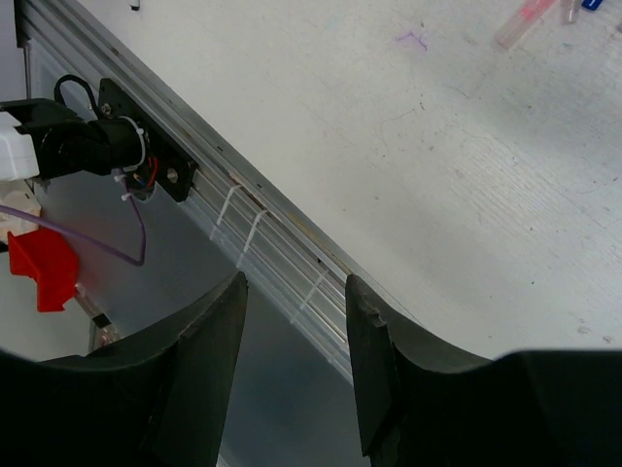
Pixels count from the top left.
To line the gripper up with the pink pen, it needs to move 14cm to the right.
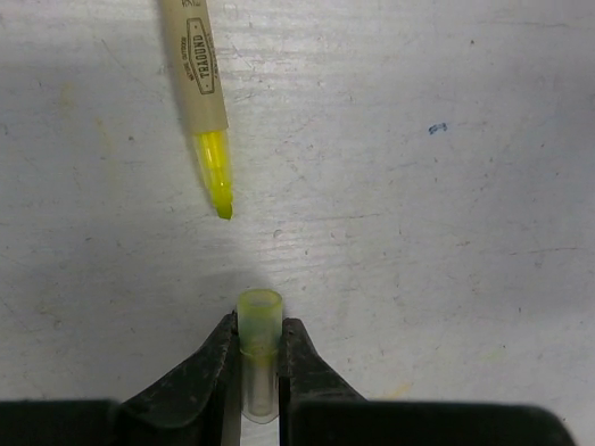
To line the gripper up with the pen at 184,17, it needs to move 2cm to the left.
